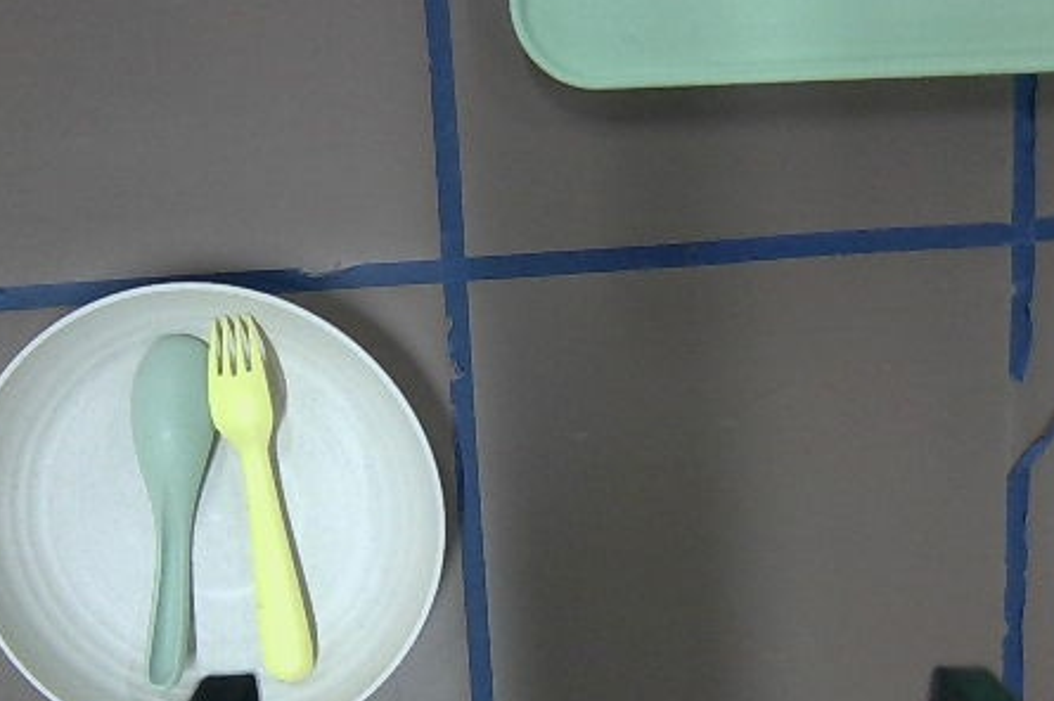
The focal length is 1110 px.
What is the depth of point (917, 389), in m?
0.469
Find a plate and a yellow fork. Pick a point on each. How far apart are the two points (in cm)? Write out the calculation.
Plate: pixel (53, 507), depth ~ 47.0 cm
Yellow fork: pixel (242, 410), depth ~ 44.5 cm
Difference in the image plane ~ 9.5 cm
Depth difference = 47.0 - 44.5 = 2.5 cm
Straight-line distance = sqrt(difference in the image plane**2 + depth difference**2) = sqrt(9.5**2 + 2.5**2) = 9.8 cm
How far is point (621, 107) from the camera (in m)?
0.447
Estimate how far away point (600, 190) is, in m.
0.453
